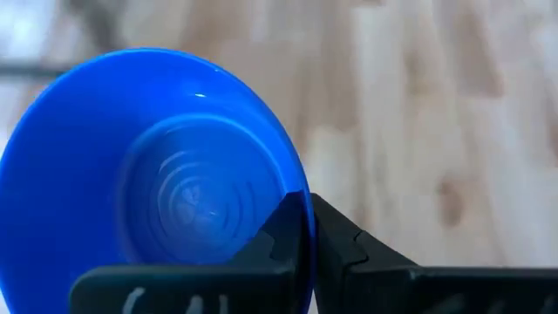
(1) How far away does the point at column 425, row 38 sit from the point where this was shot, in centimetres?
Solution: 25.7
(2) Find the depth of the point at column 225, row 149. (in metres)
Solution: 0.125
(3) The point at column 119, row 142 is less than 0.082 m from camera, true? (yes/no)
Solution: No.
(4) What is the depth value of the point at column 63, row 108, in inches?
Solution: 4.3
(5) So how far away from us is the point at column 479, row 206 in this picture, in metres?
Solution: 0.206
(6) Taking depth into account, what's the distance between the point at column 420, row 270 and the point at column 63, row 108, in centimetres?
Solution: 13.1
